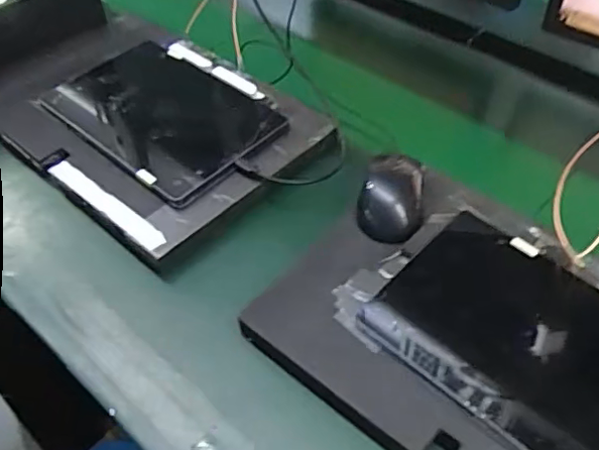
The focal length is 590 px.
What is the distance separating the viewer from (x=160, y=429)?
46.3 centimetres

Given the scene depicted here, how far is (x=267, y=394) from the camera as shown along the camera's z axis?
0.483 metres

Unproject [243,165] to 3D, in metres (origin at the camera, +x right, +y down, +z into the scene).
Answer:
(-0.057, -0.060, 0.595)

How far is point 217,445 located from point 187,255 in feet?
0.587

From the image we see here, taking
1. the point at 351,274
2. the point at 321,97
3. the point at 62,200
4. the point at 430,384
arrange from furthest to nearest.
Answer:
the point at 321,97
the point at 62,200
the point at 351,274
the point at 430,384

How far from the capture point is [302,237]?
1.873ft

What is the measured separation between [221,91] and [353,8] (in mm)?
353

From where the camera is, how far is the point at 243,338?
0.512m

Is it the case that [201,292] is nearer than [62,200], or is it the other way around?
[201,292]

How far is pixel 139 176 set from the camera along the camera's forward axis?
1.925 ft

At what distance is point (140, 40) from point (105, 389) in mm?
455

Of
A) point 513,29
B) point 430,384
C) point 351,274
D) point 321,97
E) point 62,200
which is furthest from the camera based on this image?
point 513,29

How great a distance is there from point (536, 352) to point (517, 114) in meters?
0.342

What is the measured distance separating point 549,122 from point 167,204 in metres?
0.560

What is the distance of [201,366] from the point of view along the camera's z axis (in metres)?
0.498

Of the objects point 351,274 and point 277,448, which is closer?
point 277,448

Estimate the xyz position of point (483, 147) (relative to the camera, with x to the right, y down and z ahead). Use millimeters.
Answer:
(231, -97, 737)

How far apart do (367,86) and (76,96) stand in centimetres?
34.6

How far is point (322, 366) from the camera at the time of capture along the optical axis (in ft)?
1.536

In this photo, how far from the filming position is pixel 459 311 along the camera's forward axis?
2.522 ft

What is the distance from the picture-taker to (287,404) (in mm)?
477

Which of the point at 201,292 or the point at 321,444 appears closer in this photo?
the point at 321,444

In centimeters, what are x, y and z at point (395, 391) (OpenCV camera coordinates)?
(7.3, 12.7, 44.7)
